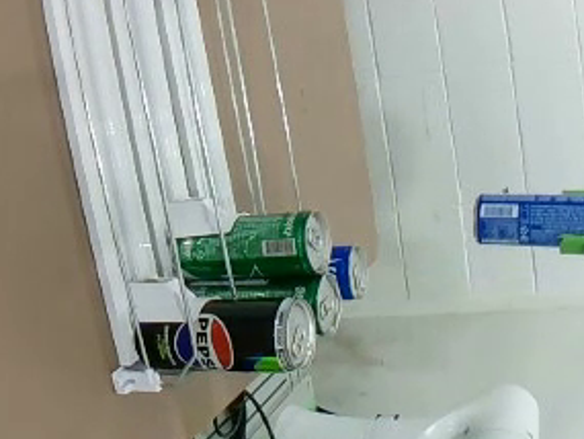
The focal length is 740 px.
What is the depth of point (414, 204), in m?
2.09
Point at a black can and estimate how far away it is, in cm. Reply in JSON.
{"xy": [269, 335], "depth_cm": 52.3}
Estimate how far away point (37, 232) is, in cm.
50.0
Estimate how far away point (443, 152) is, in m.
2.01
